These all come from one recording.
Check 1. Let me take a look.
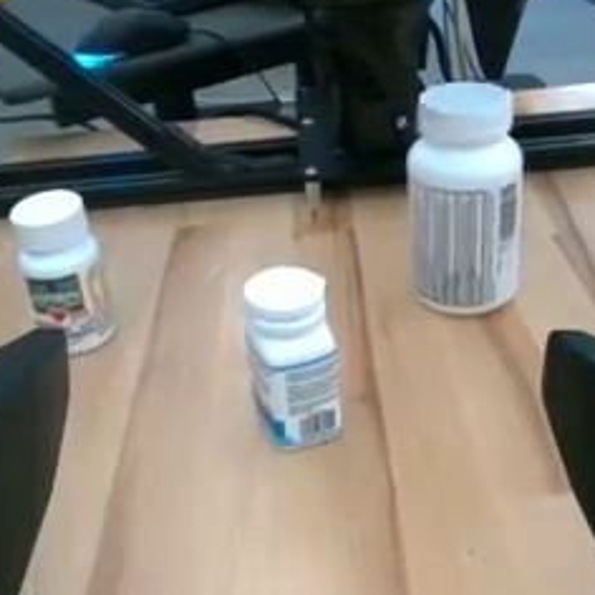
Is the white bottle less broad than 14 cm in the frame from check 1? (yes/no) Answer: Yes
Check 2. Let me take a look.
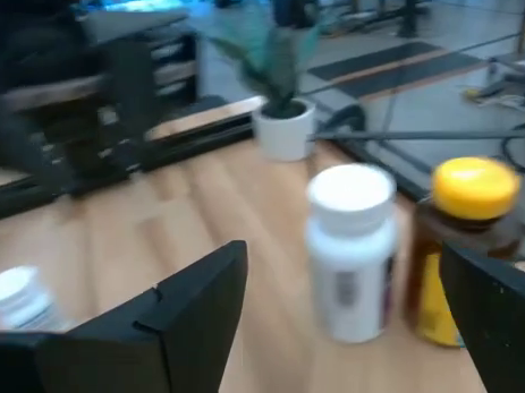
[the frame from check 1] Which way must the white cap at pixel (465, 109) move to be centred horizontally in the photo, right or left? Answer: Left
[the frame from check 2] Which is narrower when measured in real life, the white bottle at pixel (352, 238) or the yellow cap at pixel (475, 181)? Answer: The yellow cap
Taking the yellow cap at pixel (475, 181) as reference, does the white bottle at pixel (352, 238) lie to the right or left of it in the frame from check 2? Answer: Left
